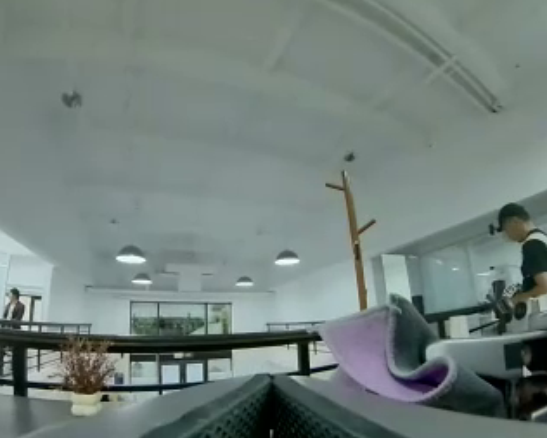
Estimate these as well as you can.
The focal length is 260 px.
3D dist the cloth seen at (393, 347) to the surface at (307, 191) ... 5278 mm.
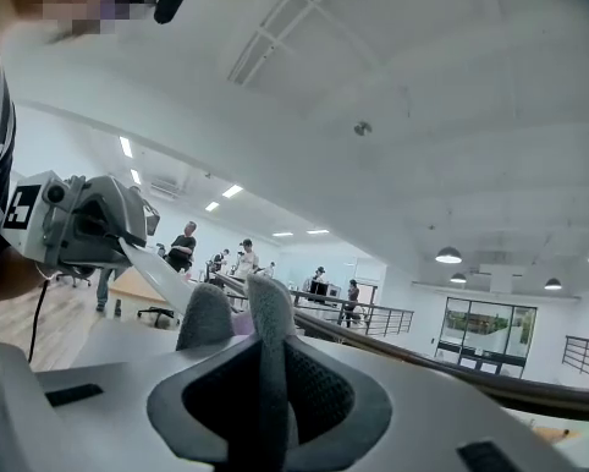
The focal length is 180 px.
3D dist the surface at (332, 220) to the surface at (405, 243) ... 2987 mm.
